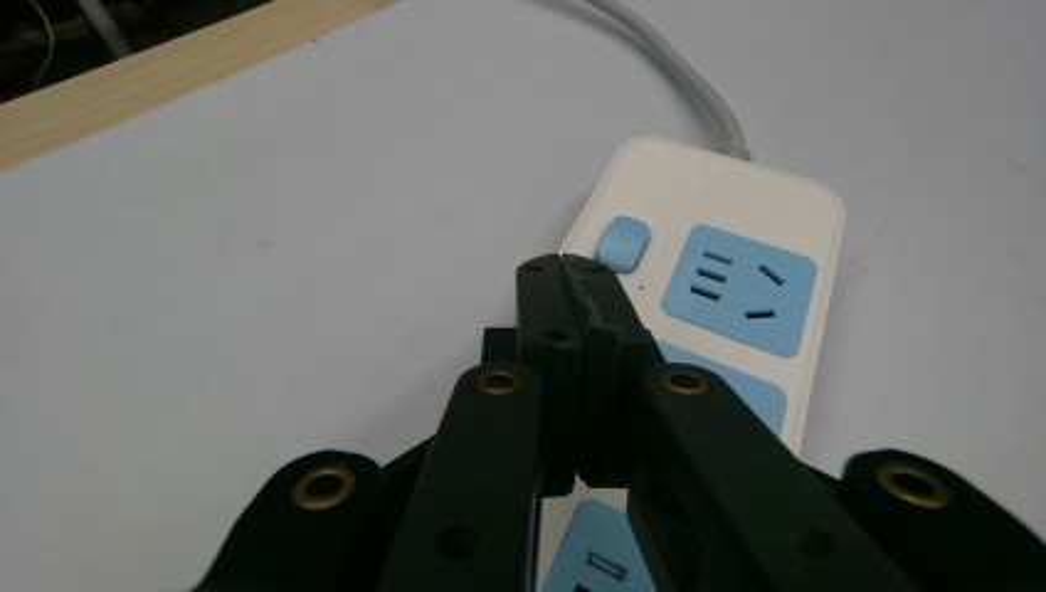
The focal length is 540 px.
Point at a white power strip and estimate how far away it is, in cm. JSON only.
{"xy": [714, 228], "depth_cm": 15.4}
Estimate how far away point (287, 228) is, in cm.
19.8
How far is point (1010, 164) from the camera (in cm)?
20.3
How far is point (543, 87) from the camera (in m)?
0.24
